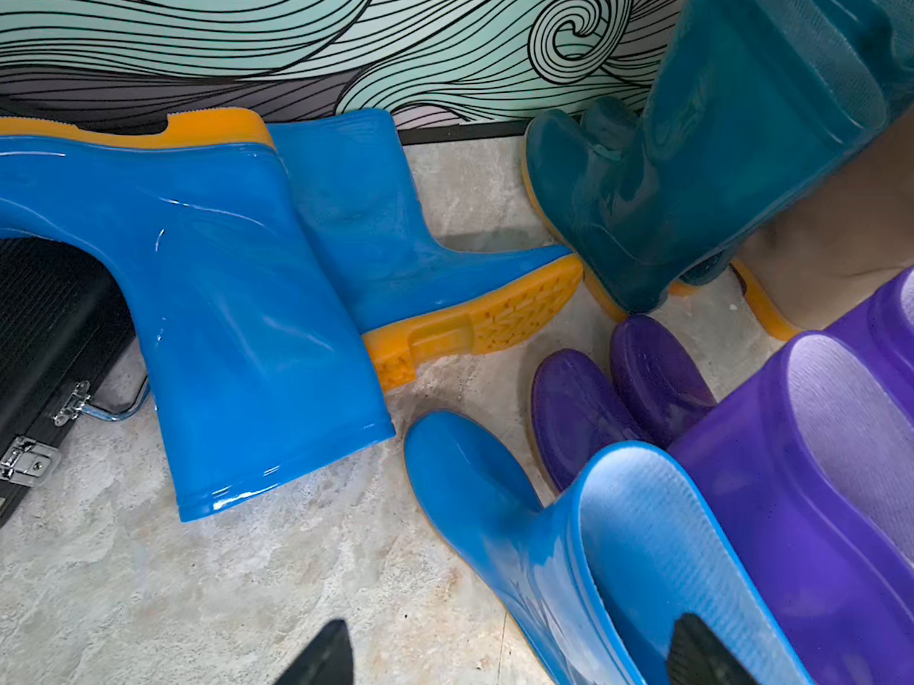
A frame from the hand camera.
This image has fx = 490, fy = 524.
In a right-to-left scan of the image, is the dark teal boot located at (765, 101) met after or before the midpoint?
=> Before.
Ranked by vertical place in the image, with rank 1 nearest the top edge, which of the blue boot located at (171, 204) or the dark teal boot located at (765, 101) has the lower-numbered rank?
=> The dark teal boot.
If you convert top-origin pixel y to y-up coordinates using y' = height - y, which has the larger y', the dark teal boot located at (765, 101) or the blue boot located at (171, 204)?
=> The dark teal boot.
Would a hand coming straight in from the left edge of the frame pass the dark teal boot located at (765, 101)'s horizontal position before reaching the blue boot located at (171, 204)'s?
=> No.
